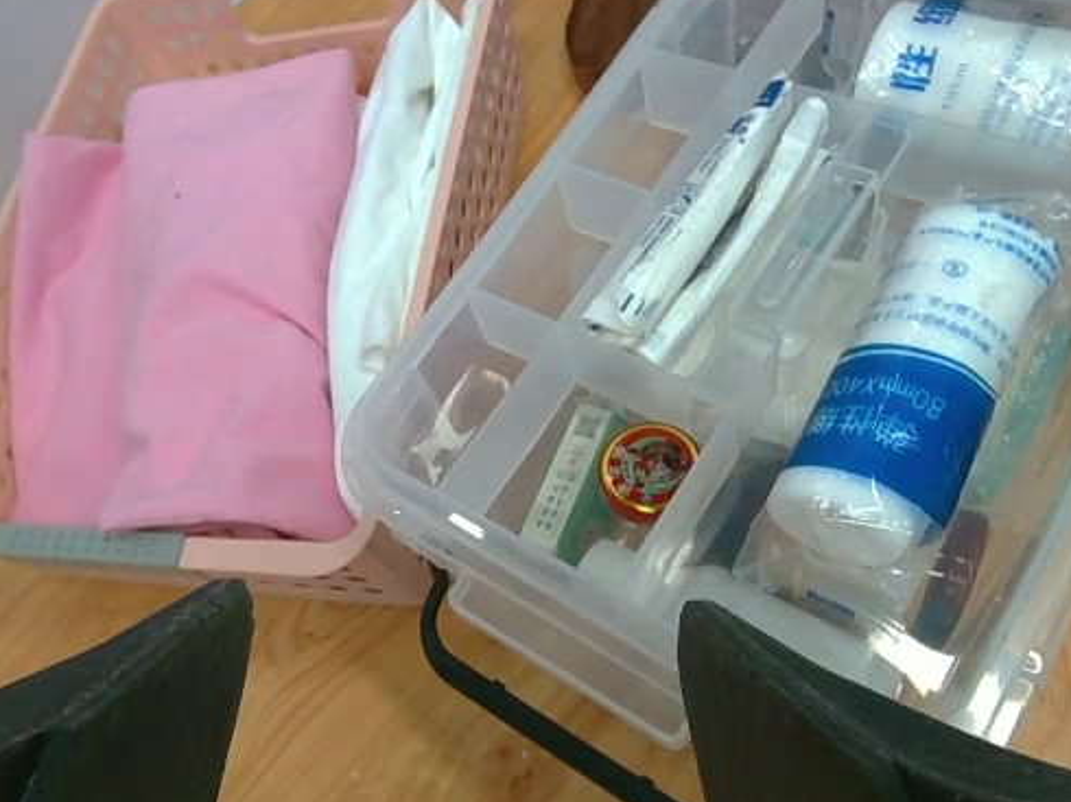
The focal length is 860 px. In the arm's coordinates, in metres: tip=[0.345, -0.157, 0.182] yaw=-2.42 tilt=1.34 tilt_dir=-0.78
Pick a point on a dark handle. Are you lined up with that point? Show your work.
Dark handle: pixel (484, 691)
Spot straight below the gripper: (610, 763)
Gap right in the image ≈ -0.045 m
Gap up in the image ≈ 0.026 m
Image right, in the arm's axes = (cos(yaw), sin(yaw)) = (cos(-2.42), sin(-2.42)) = (-0.751, -0.661)
Image up, in the arm's axes = (-sin(yaw), cos(yaw)) = (0.661, -0.751)
Move = gap right × image right + gap up × image up = -0.045 × (-0.751, -0.661) + 0.026 × (0.661, -0.751) = (0.051, 0.010) m
New position = tip + move = (0.345, -0.157) + (0.051, 0.010) = (0.396, -0.147) m
Length of the move = √(0.051² + 0.010²) = 0.052 m
Lined up (within 0.02 m)? 0.052 ≥ 0.02, so no
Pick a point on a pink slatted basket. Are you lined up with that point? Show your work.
Pink slatted basket: pixel (162, 27)
Spot straight below the gripper: (610, 763)
Gap right in the image ≈ -0.190 m
Gap up in the image ≈ 0.346 m
Image right, in the arm's axes = (cos(yaw), sin(yaw)) = (cos(-2.42), sin(-2.42)) = (-0.751, -0.661)
Image up, in the arm's axes = (-sin(yaw), cos(yaw)) = (0.661, -0.751)
Move = gap right × image right + gap up × image up = -0.190 × (-0.751, -0.661) + 0.346 × (0.661, -0.751) = (0.371, -0.134) m
New position = tip + move = (0.345, -0.157) + (0.371, -0.134) = (0.716, -0.291) m
Length of the move = √(0.371² + (-0.134)²) = 0.394 m
Lined up (within 0.02 m)? 0.394 ≥ 0.02, so no
